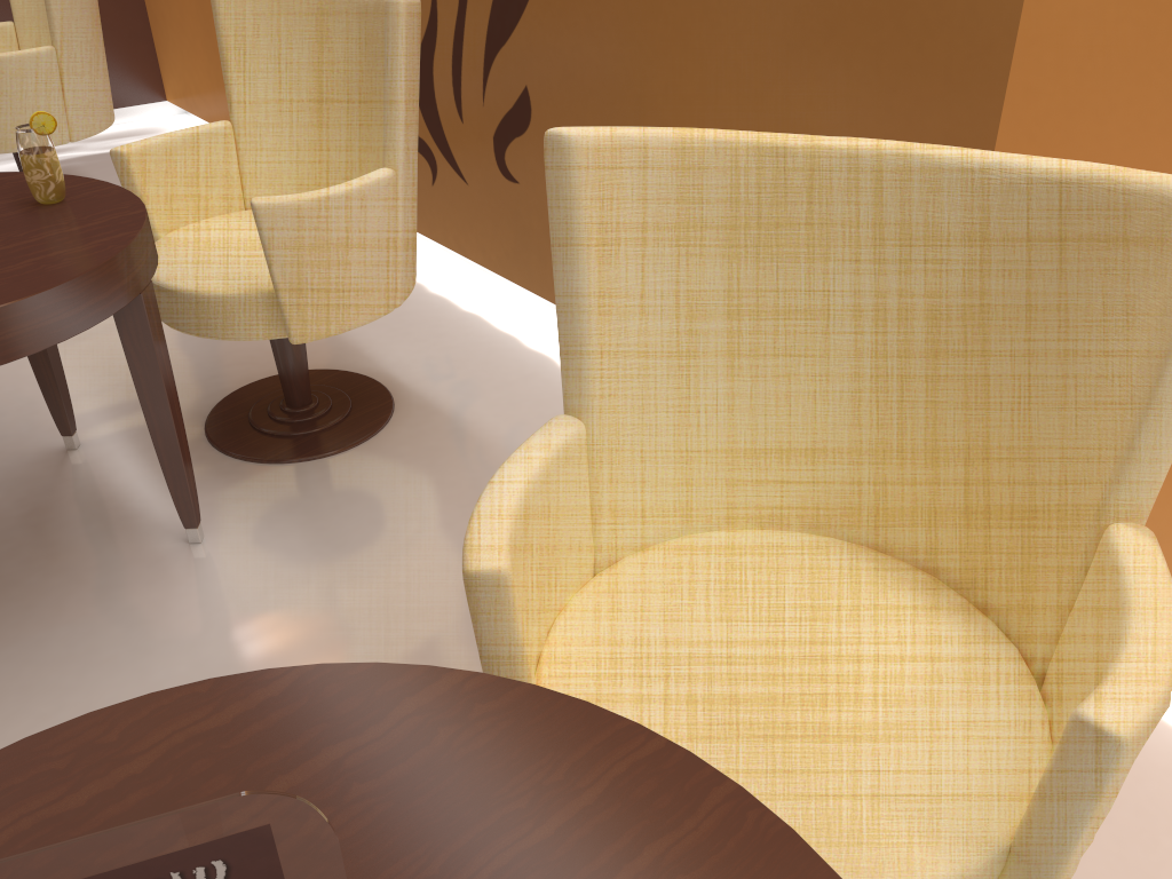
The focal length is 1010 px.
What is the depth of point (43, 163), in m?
1.93
